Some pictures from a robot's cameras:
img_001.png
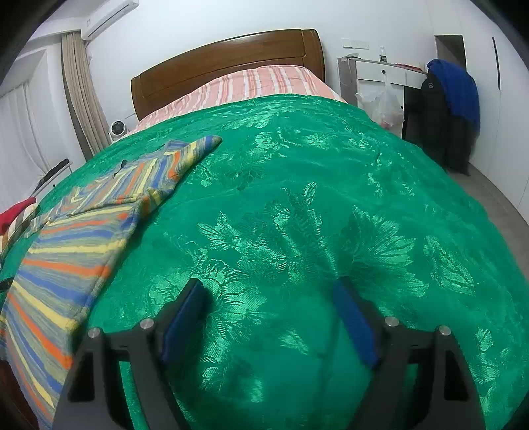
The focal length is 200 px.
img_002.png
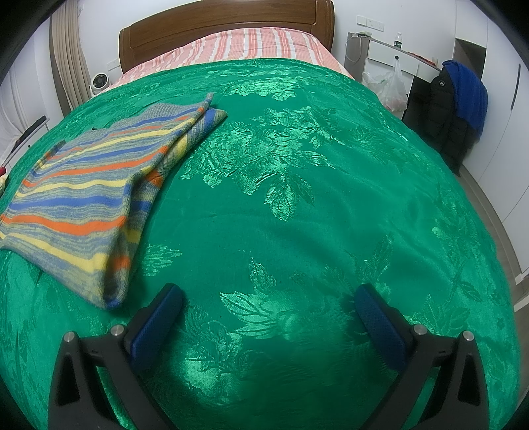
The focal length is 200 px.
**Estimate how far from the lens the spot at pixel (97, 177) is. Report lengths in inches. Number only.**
6.0

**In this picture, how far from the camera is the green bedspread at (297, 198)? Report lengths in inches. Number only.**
5.3

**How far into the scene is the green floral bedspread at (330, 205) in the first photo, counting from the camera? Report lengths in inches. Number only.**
5.7

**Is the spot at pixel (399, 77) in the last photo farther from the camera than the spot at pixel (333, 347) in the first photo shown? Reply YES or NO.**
YES

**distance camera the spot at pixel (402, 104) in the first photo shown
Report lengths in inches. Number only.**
42.2

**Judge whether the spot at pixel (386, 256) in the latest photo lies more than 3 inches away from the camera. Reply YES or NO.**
YES

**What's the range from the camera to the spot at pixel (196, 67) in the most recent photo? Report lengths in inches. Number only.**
23.7

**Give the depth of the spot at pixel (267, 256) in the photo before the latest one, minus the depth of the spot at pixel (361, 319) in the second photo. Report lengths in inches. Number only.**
1.3

